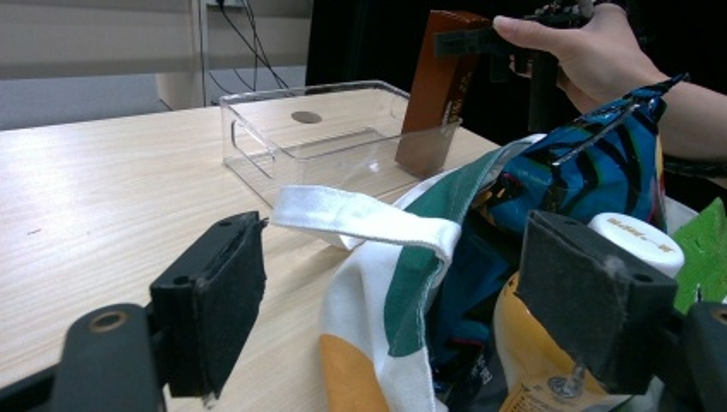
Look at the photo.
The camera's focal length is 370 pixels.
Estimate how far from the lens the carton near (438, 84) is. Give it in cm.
42.2cm
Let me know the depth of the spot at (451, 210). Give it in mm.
208mm
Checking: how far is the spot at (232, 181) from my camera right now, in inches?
16.0in
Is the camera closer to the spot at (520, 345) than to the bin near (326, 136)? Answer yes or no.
Yes
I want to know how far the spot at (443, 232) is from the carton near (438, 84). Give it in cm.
29.9cm
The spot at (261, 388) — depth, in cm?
22.5cm
